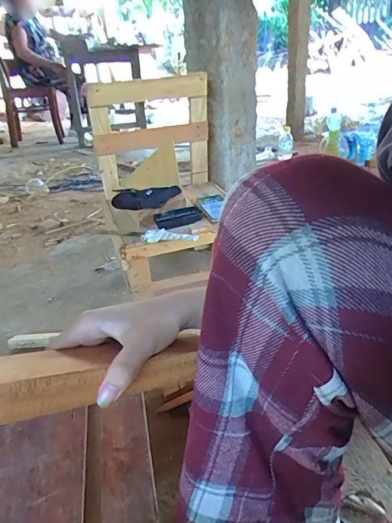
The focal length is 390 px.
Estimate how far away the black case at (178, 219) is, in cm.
90.4
